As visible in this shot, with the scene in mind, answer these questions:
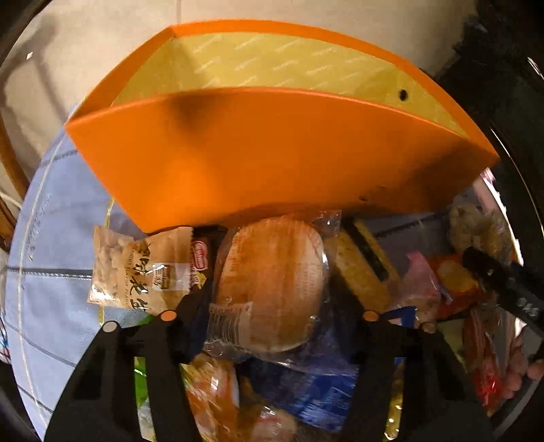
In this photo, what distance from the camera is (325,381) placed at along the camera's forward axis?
3.03 inches

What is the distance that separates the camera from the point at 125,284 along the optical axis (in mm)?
119

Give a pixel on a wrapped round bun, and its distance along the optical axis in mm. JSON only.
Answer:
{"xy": [272, 282], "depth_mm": 91}

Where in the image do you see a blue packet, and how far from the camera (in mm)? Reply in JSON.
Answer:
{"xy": [319, 390], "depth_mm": 75}

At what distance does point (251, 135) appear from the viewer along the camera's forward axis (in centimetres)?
7.6

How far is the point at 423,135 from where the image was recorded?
0.082 meters

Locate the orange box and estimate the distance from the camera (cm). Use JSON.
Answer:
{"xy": [272, 153], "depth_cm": 8.8}

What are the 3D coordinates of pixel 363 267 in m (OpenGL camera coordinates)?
(0.070, -0.032, -0.143)

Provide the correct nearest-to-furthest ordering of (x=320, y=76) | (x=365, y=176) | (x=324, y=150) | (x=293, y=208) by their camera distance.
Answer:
(x=324, y=150)
(x=365, y=176)
(x=293, y=208)
(x=320, y=76)

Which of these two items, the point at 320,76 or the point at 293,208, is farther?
the point at 320,76

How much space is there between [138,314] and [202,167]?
0.117 metres

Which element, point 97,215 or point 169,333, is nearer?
point 169,333

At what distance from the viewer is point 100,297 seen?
0.388ft

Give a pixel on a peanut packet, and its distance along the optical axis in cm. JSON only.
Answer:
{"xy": [139, 272], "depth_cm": 12.2}

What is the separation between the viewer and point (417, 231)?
0.612 feet

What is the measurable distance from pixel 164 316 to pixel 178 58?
264 mm

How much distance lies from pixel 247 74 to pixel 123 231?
0.239m

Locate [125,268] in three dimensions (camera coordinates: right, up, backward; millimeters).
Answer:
(-104, -31, -123)

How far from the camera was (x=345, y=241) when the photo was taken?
151mm

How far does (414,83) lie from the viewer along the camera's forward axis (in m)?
0.199

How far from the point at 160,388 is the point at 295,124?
0.335 feet
